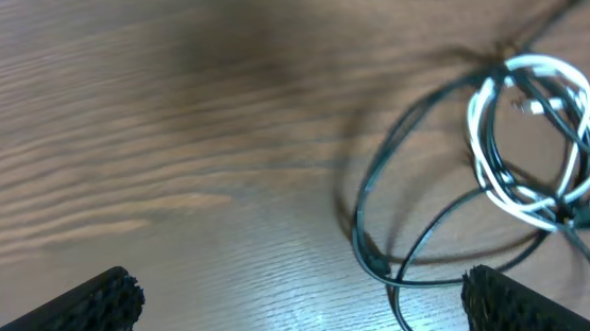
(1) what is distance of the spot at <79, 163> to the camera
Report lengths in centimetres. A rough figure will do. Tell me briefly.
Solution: Looking through the camera, the spot at <79, 163> is about 25 cm away.
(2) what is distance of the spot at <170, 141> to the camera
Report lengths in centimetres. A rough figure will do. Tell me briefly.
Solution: Looking through the camera, the spot at <170, 141> is about 25 cm away.
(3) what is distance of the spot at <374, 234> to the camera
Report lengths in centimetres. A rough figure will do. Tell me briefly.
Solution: Looking through the camera, the spot at <374, 234> is about 25 cm away.
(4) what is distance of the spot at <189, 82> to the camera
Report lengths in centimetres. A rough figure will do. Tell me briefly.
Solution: Looking through the camera, the spot at <189, 82> is about 25 cm away.
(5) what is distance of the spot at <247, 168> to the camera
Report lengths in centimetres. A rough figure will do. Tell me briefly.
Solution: Looking through the camera, the spot at <247, 168> is about 25 cm away.
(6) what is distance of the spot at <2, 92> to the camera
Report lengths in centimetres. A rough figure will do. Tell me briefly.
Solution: Looking through the camera, the spot at <2, 92> is about 25 cm away.
